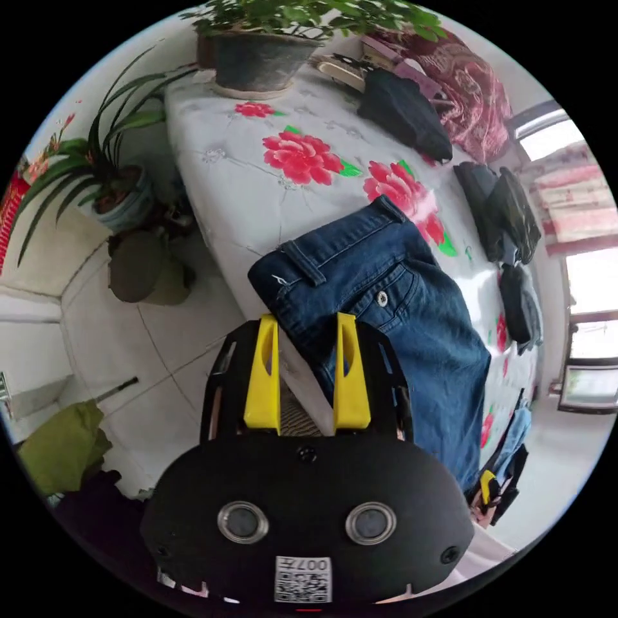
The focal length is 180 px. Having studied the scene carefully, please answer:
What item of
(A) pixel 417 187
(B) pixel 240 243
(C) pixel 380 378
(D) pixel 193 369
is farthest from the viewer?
(D) pixel 193 369

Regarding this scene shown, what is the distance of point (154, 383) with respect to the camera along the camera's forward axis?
704 mm

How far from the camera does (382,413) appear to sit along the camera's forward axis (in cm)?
6.3

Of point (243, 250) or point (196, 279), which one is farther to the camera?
point (196, 279)

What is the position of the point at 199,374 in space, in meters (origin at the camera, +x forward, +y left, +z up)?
(0.796, 0.571, -0.315)

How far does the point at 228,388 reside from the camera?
71mm

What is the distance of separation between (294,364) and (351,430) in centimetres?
12.9

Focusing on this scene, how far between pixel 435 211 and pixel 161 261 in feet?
2.518

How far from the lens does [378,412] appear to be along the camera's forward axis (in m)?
0.064

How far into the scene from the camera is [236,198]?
0.162 metres

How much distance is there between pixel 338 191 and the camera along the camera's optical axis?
0.202 meters

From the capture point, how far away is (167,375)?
2.416 ft

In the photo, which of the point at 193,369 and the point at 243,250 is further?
the point at 193,369

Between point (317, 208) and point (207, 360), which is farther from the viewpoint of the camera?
point (207, 360)

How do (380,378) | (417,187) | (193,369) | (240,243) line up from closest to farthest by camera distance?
1. (380,378)
2. (240,243)
3. (417,187)
4. (193,369)

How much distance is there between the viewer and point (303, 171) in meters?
0.188

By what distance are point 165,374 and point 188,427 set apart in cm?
32.2

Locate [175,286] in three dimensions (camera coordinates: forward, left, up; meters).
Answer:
(0.609, 0.549, 0.108)

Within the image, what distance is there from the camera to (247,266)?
168 mm

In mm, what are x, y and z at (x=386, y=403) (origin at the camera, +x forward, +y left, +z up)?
(67, -32, -38)

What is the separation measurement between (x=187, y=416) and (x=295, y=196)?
3.644ft

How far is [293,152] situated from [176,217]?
30.91 inches

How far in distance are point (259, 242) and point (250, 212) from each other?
3.6cm
